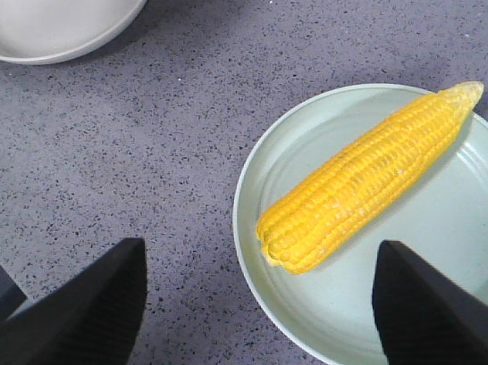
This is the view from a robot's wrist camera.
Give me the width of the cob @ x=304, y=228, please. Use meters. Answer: 0.044
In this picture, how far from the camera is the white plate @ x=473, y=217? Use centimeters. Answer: 29.2
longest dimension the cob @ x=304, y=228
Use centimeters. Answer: 18.0
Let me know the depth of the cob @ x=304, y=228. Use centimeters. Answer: 25.2
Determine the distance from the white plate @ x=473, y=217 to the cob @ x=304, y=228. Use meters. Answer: 0.120
